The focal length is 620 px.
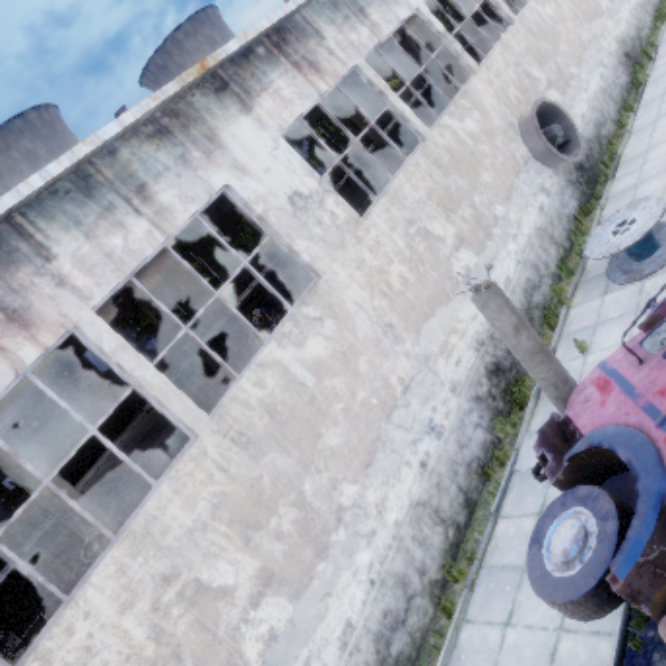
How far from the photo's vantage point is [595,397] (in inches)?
293

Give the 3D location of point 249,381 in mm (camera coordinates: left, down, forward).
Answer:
(1460, 774, 10949)

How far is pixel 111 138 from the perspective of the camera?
10.4 metres

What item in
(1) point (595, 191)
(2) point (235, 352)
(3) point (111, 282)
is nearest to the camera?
(3) point (111, 282)

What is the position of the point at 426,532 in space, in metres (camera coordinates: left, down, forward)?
(-1.73, 3.63, 12.13)

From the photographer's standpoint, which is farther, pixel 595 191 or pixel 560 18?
pixel 560 18

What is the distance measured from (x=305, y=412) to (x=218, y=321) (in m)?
20.6

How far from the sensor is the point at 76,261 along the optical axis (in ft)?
32.3

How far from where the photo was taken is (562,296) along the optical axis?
1639 cm

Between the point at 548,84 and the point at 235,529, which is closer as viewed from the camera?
the point at 235,529

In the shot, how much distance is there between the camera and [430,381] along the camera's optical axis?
43.6ft

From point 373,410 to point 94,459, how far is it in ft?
60.3

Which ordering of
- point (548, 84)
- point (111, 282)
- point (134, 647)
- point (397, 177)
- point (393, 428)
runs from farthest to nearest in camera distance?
point (548, 84)
point (397, 177)
point (393, 428)
point (111, 282)
point (134, 647)

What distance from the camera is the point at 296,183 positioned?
1283cm

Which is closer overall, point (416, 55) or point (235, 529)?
point (235, 529)

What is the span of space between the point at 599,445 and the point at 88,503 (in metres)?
9.00

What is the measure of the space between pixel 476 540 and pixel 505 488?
1153 millimetres

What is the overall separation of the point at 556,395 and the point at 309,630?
216 inches

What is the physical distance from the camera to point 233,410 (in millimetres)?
10646

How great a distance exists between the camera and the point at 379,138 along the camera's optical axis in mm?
37929

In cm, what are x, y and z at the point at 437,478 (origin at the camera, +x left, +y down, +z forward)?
(-205, 277, 1265)

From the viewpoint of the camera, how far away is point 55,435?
31268mm

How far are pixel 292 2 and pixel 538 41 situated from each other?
11.0 metres
